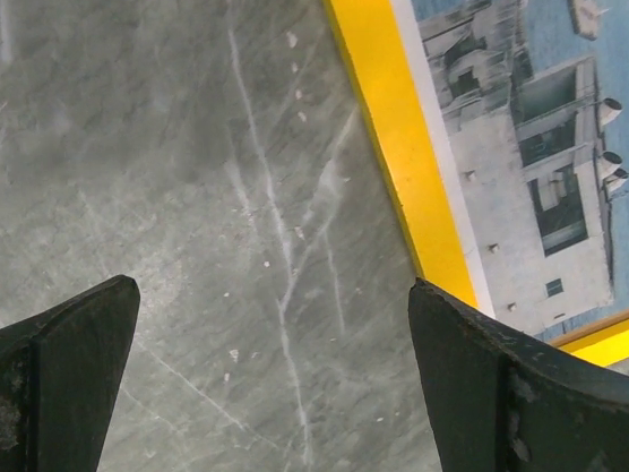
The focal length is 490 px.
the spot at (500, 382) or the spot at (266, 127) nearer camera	The spot at (500, 382).
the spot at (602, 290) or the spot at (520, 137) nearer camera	The spot at (520, 137).
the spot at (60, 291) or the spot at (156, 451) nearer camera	The spot at (60, 291).
